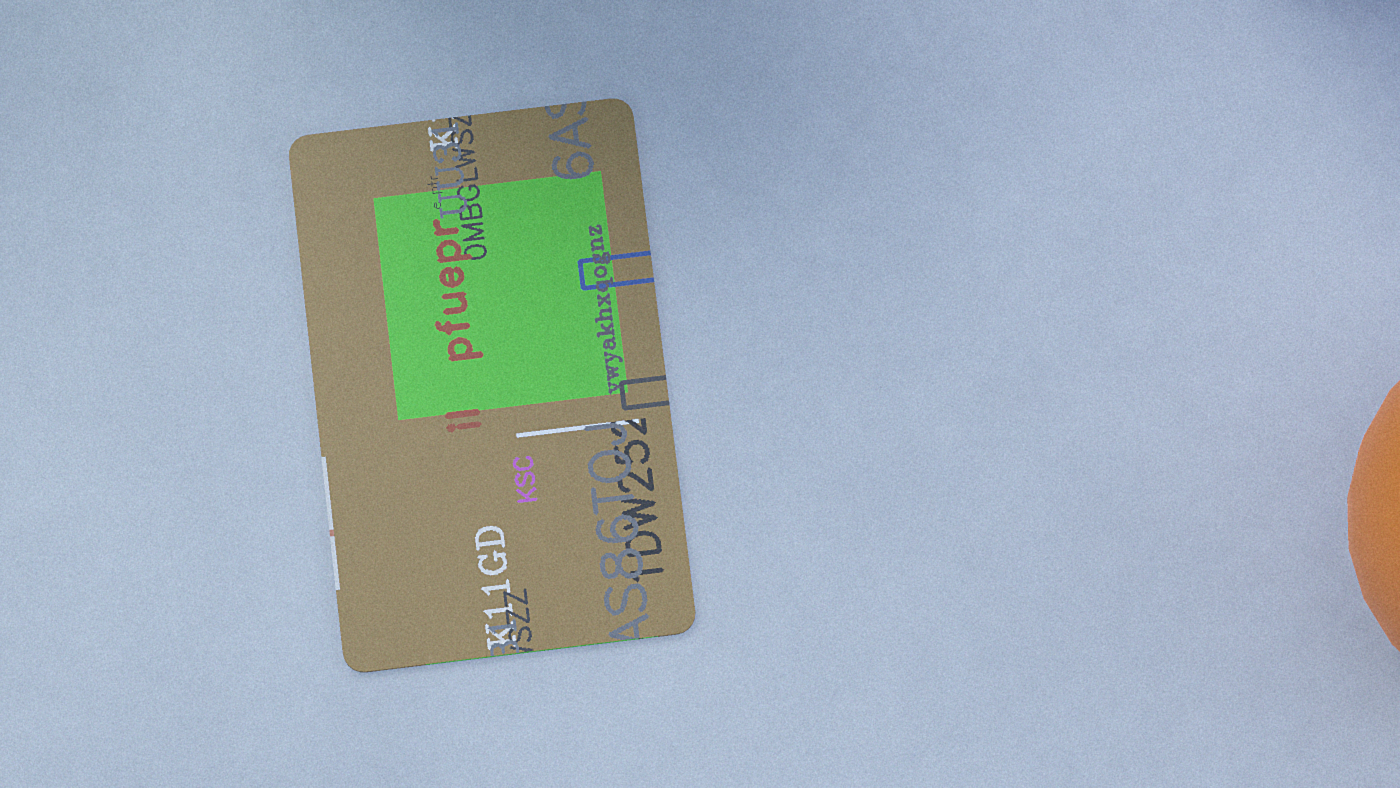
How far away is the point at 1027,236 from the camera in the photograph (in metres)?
0.90

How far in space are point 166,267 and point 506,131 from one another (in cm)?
5.7

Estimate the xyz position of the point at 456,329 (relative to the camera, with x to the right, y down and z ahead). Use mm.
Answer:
(-38, -10, 893)

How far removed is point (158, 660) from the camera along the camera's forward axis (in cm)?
88.1

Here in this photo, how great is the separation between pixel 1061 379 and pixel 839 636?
0.05 meters

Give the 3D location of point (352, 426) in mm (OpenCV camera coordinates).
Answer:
(-53, 5, 889)

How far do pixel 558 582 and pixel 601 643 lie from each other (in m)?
0.01

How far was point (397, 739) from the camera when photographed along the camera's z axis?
87.7 cm

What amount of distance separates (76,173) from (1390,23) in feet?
0.68

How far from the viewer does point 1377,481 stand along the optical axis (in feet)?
2.77

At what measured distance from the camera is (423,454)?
2.912ft

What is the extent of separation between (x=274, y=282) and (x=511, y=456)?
4.6 cm

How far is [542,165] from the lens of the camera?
2.950 ft

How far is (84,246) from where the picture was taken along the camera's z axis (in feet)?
2.94

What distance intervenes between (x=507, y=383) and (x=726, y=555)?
4.3cm

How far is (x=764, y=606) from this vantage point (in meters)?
0.88

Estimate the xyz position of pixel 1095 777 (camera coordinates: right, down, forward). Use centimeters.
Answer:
(6.0, 5.8, 87.4)

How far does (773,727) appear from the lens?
2.877 ft
